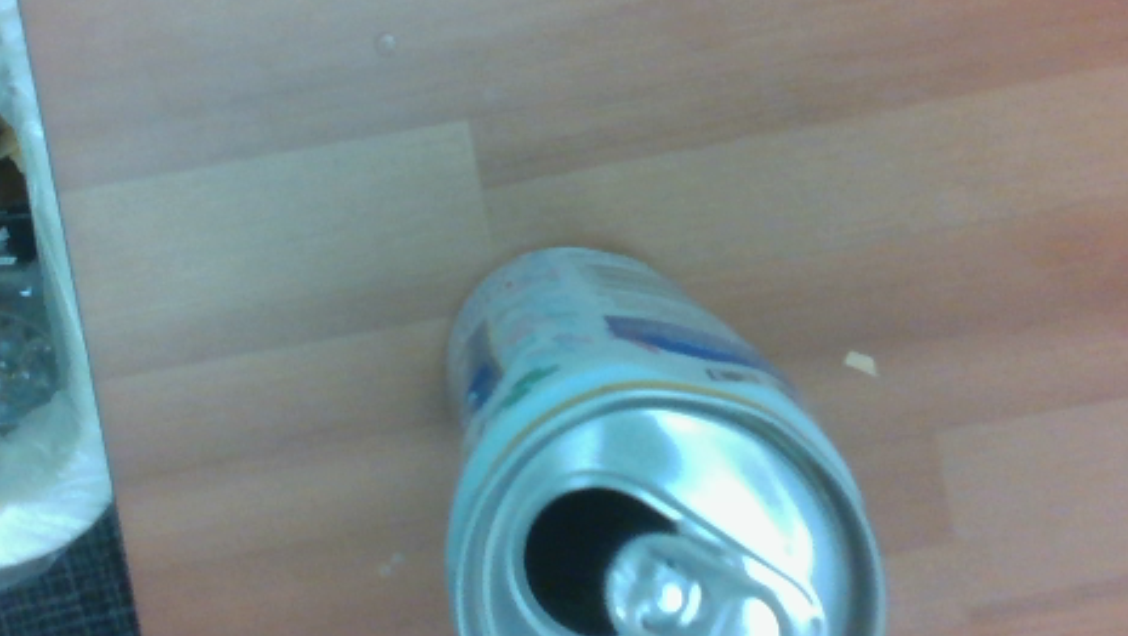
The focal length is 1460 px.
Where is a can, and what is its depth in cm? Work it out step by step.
Pixel: (663, 561)
Edge pixels: (454, 507), (862, 507)
Size in the image = 862 - 454 = 408 px
Physical size ~ 5.3 cm
Depth = focal length * physical size / size in the image = 1460 * 5.3 / 408 = 19.0 cm
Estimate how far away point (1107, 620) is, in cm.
33.6
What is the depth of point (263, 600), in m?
0.34
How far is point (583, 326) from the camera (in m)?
0.22
